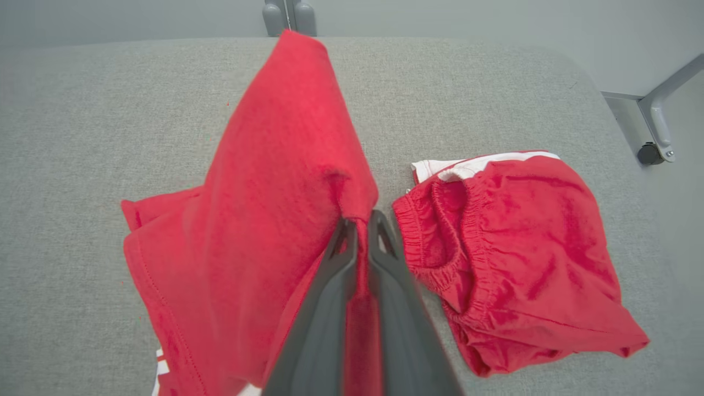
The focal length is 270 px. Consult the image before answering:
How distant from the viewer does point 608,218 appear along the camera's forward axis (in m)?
0.27

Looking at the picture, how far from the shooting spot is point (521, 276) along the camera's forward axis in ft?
0.67

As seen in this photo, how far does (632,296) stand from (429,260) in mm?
209

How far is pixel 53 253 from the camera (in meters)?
0.22

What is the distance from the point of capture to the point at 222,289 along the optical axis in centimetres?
14.0

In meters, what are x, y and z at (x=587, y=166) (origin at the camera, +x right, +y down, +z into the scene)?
(0.255, -0.031, 0.284)

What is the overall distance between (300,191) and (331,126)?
2.7 cm

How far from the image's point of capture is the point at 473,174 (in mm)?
214

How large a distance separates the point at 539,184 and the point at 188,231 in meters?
0.27

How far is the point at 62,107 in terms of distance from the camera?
0.28m

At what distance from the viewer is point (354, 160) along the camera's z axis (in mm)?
101

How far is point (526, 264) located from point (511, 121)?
166 millimetres

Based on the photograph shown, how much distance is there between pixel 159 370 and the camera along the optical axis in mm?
188

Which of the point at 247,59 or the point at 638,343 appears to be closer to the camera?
the point at 638,343

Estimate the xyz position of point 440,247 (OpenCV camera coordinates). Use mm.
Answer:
(70, 40, 209)

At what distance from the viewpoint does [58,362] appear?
0.19 m

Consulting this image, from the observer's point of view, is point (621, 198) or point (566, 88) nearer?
point (621, 198)

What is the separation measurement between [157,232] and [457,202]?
0.23 meters

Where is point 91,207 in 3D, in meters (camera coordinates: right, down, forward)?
(-0.230, 0.010, 0.233)

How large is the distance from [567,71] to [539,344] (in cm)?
35.2

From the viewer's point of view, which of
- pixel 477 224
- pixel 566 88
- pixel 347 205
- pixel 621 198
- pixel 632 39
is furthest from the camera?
pixel 632 39

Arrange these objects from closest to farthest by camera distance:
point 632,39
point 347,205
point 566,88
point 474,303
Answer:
point 347,205, point 474,303, point 566,88, point 632,39
